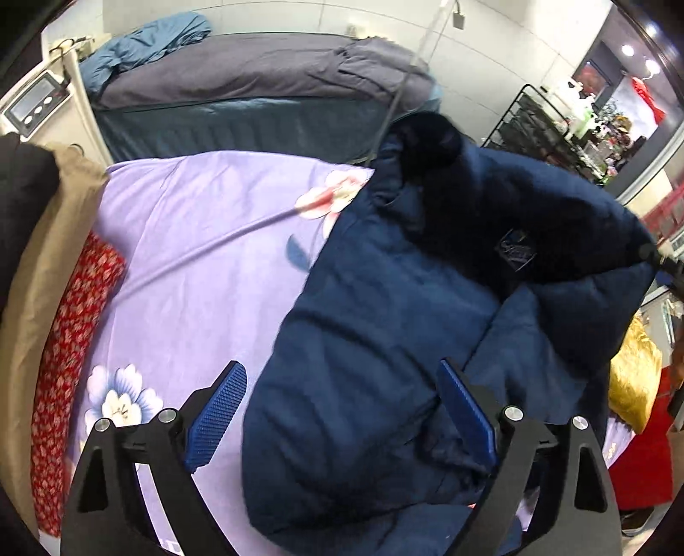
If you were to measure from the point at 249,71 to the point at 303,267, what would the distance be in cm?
84.0

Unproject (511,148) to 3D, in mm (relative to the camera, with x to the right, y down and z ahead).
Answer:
(930, -736, 1034)

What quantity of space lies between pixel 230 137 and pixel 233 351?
984mm

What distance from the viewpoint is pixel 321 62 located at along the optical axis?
2.095 ft

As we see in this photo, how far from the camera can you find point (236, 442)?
0.741ft

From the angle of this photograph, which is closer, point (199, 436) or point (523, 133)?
point (199, 436)

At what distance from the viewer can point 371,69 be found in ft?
2.04

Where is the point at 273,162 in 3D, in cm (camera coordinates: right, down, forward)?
(-11.1, -21.4, 41.1)

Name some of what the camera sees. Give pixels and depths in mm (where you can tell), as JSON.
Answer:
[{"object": "lilac flowered sheet", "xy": [184, 256], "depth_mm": 303}, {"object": "red patterned cloth", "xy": [67, 368]}, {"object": "grey-covered bed", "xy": [256, 72], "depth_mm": 654}, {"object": "tan garment", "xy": [47, 240]}]

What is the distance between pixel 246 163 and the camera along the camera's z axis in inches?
15.90

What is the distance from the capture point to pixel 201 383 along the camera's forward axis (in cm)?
23.7

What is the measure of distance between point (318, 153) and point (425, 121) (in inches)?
30.12

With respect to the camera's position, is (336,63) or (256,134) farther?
(256,134)

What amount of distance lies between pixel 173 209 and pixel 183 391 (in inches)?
10.61

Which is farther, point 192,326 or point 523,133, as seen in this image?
point 523,133

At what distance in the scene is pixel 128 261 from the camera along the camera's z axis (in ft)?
0.95

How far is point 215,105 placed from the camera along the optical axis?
0.75 metres

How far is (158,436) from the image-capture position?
0.187 feet
